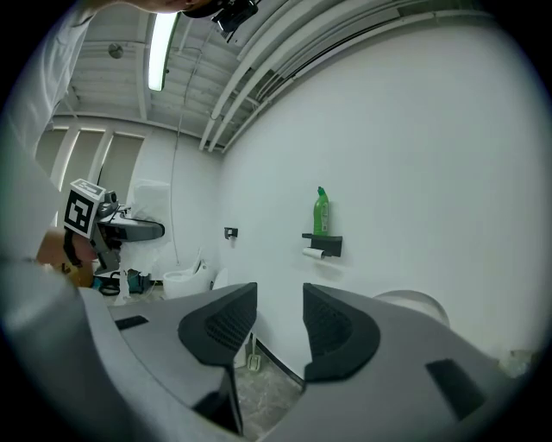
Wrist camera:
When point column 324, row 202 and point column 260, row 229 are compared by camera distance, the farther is point column 260, row 229.
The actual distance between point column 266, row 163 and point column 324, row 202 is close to 75.9 cm.
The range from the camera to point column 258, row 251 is 105.4 cm.
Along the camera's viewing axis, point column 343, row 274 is 51.8 cm out.
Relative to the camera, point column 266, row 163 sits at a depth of 112.3 cm.
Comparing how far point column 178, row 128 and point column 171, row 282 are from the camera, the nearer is point column 171, row 282.
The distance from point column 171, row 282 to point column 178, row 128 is 247.3 cm.
